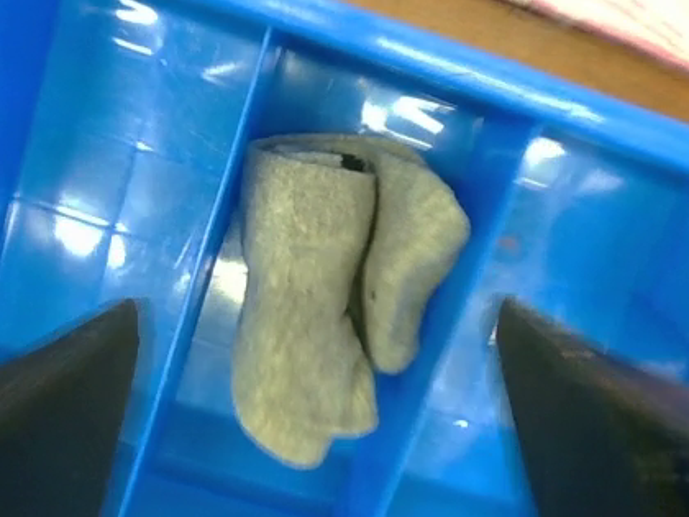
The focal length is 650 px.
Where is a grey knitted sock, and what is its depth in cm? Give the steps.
Position in the image: (302, 379)
Edges: (305, 150), (305, 466)
Apparent size = 466 - 150 = 316 px
Physical size ≈ 10.6 cm
Distance from the camera = focal length · physical size / apparent size = 650 · 10.6 / 316 = 21.8 cm
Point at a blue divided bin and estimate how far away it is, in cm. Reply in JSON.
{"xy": [33, 86], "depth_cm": 23.4}
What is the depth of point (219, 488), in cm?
26.8
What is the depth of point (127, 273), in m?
0.260
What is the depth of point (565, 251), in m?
0.255
